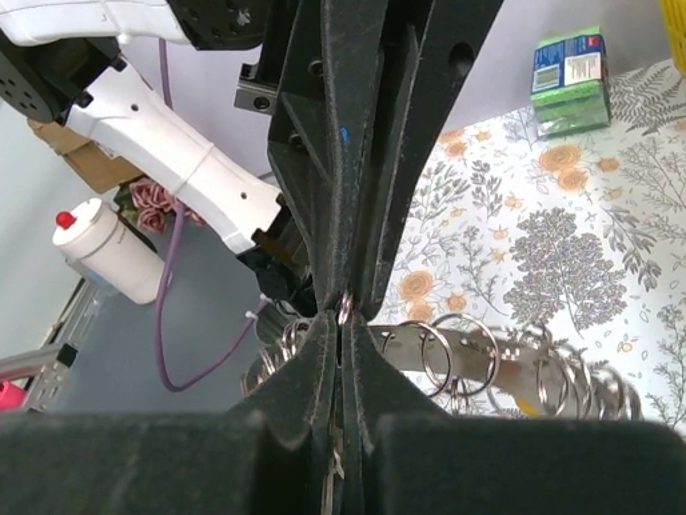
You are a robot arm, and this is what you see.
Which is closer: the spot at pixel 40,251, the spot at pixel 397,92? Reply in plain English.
the spot at pixel 397,92
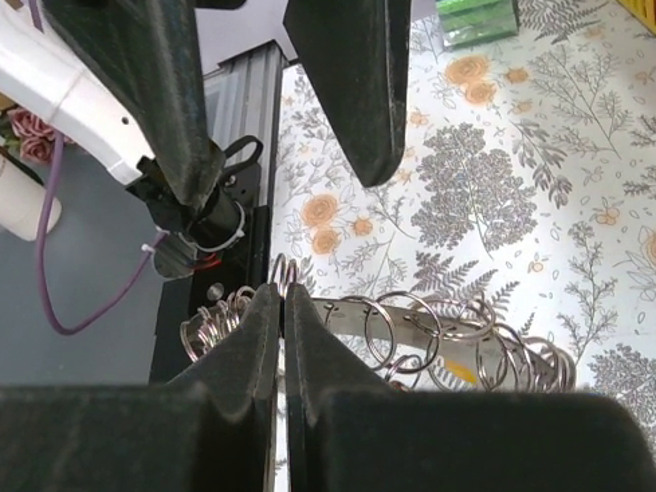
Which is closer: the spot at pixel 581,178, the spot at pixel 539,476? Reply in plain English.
the spot at pixel 539,476
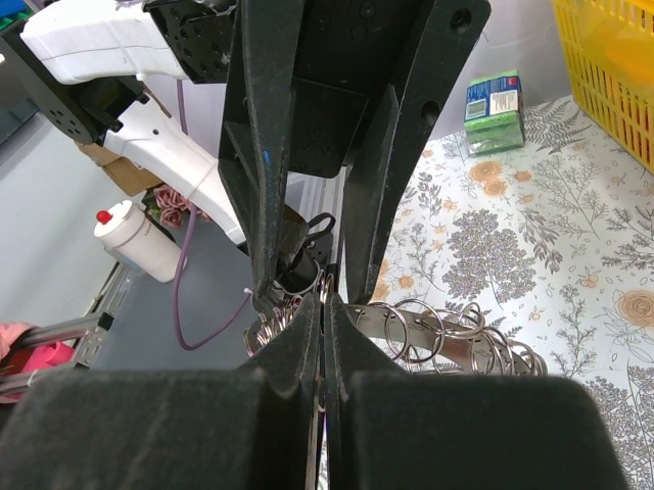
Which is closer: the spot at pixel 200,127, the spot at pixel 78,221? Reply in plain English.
the spot at pixel 200,127
